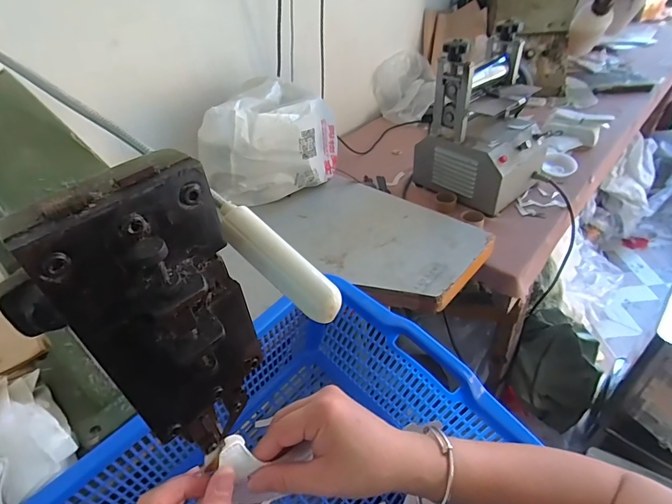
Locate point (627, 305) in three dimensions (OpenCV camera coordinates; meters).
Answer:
(1.024, 0.187, 1.389)

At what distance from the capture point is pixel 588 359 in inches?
36.12

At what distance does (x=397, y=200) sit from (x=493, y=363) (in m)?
0.463

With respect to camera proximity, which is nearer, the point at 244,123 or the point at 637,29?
the point at 244,123

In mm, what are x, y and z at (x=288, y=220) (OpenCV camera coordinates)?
(-88, -58, 729)

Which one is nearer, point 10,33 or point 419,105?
point 10,33

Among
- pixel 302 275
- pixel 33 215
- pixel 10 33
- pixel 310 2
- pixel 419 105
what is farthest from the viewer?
pixel 419 105

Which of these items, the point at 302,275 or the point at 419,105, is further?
the point at 419,105

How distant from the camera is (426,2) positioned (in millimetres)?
1207

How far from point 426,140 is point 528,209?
9.61 inches

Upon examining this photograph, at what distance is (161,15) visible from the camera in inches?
25.72

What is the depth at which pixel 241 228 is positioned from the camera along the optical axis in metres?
0.225

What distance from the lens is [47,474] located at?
0.384 meters

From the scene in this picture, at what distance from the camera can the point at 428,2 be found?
1.212 meters

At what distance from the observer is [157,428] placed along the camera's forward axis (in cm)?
21.6

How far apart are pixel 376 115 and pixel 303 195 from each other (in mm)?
517

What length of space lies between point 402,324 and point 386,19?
1126 mm

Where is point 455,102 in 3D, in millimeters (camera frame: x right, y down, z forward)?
(217, -270, 717)

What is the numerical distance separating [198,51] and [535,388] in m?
1.020

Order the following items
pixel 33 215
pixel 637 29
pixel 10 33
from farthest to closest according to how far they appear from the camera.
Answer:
pixel 637 29
pixel 10 33
pixel 33 215

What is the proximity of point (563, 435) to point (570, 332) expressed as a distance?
40.5 centimetres

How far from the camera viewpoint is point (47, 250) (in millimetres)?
139

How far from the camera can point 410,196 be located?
0.841m
